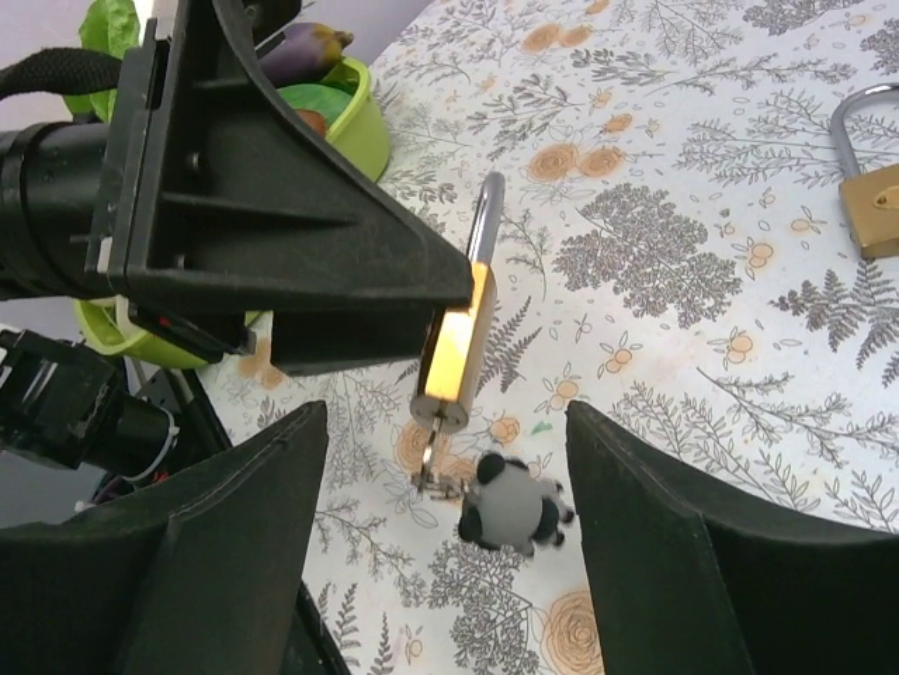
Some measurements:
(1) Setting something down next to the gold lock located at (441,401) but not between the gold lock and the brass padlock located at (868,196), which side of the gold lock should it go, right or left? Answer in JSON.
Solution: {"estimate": "left"}
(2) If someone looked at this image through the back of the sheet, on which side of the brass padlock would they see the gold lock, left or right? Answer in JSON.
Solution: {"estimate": "right"}
